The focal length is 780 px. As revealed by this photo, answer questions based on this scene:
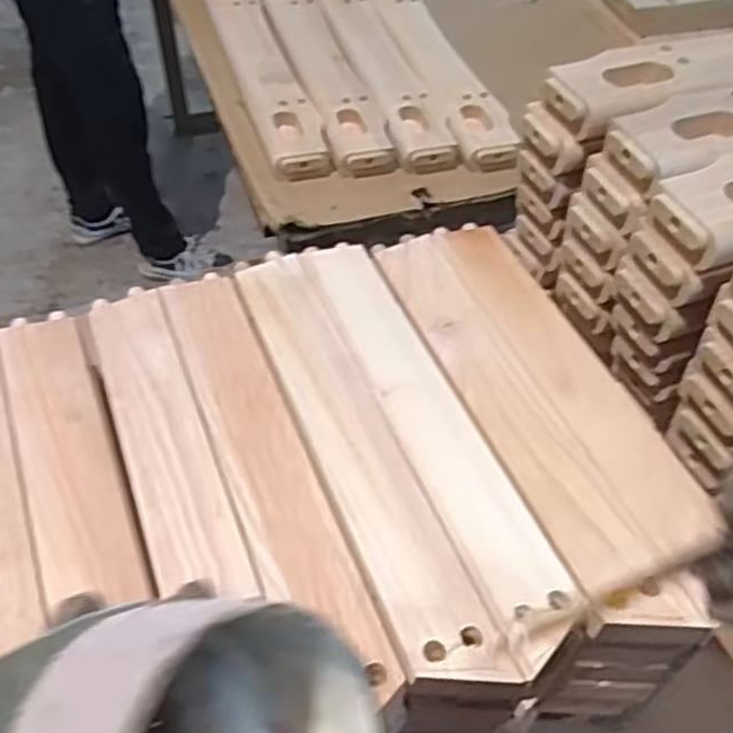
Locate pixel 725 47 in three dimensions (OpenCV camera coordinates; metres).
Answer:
(0.280, -0.248, 0.599)

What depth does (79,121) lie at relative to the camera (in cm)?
164.3

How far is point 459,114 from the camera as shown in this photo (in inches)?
36.41

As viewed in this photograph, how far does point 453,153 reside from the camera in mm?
886

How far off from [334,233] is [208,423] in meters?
0.461

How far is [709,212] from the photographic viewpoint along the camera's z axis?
469 millimetres

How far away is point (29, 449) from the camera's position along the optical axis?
400 mm

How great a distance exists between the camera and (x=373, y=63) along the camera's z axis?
99.2 centimetres

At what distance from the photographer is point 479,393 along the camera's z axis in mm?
435

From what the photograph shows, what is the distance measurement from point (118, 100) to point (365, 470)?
144.8 centimetres

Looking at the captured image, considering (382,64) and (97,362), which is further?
(382,64)

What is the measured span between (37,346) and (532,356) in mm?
285

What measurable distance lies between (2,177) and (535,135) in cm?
186.4

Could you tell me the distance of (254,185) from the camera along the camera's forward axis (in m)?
0.858

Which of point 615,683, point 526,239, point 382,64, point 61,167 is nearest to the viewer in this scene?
point 615,683

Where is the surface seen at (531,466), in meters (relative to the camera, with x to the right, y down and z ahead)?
(0.086, 0.052, 0.403)

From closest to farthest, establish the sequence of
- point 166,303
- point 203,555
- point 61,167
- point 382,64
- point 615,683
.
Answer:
1. point 203,555
2. point 615,683
3. point 166,303
4. point 382,64
5. point 61,167

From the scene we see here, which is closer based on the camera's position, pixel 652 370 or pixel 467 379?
pixel 467 379

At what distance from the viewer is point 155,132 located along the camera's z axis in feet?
7.246

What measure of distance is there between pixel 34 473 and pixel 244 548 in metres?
0.115

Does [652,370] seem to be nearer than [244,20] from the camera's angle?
Yes

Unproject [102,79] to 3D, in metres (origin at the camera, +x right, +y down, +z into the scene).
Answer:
(-0.535, -0.581, 1.582)

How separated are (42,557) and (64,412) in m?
0.085
